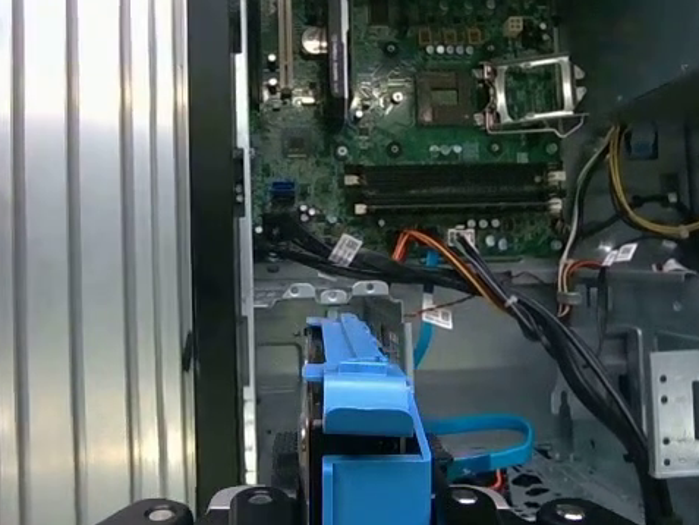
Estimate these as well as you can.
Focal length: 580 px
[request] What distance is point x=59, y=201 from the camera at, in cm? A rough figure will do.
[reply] Somewhere near 41 centimeters.
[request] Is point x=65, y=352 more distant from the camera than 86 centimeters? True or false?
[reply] False
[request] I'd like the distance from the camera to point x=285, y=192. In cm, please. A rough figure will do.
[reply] 41 centimeters, roughly.
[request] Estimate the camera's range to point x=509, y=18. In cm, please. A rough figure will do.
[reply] 42 centimeters from the camera.
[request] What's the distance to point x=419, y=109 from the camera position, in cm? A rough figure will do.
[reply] 42 centimeters or so.
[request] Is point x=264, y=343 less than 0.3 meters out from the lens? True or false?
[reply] False
